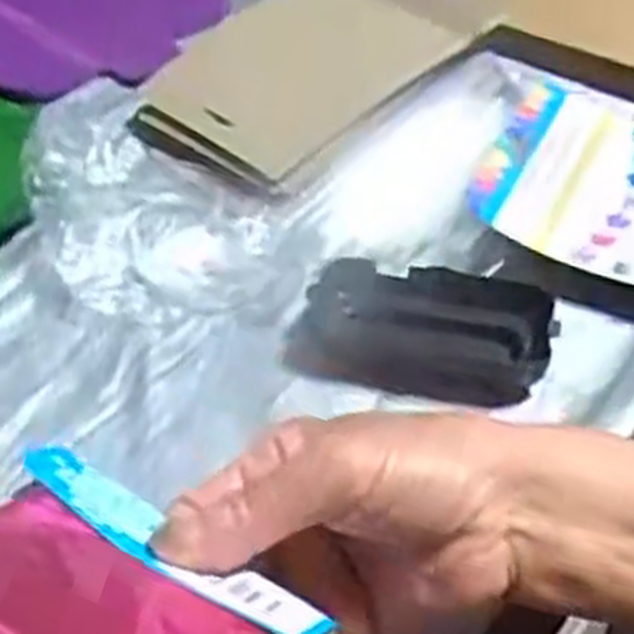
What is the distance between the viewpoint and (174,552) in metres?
0.344

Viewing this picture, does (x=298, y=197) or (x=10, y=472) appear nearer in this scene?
(x=10, y=472)

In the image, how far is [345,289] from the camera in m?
0.508

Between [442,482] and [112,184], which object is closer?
[442,482]

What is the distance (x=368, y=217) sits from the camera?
549 millimetres

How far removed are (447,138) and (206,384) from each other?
196mm

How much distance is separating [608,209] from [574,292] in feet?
0.170

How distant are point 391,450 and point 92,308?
22.7 centimetres

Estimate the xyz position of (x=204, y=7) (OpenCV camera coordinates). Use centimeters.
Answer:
(-7.6, -20.9, 72.9)

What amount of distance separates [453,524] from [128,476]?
0.176 meters

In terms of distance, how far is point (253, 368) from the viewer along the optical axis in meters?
0.507

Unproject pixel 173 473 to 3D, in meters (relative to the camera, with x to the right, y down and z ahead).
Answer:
(-0.062, 0.068, 0.468)

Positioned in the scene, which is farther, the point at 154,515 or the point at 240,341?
the point at 240,341

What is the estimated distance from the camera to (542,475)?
35.6cm

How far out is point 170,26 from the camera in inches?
27.67

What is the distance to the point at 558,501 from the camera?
35.4 cm

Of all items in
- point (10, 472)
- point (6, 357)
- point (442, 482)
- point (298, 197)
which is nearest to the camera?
point (442, 482)

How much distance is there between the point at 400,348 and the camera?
1.650 ft

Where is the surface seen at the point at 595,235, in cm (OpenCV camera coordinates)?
(13.5, -4.0, 52.5)

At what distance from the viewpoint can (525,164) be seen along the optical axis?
0.544 meters

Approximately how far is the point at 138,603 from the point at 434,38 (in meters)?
0.426

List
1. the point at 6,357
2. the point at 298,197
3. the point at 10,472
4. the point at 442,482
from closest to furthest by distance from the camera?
the point at 442,482
the point at 10,472
the point at 6,357
the point at 298,197

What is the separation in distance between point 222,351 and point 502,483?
7.73 inches
